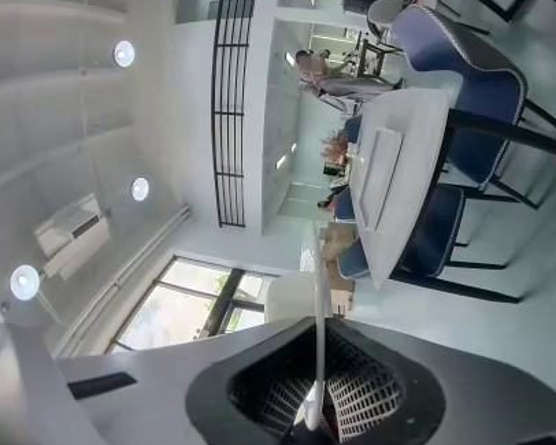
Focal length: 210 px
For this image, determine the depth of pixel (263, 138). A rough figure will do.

4.6 m.

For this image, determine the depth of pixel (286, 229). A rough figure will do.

5.9 m.

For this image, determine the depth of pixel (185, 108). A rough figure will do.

4.5 m.

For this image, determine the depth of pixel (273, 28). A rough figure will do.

3.3 m.

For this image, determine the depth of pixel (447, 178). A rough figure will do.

1.3 m.

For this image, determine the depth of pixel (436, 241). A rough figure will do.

0.7 m.

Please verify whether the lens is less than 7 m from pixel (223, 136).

Yep.

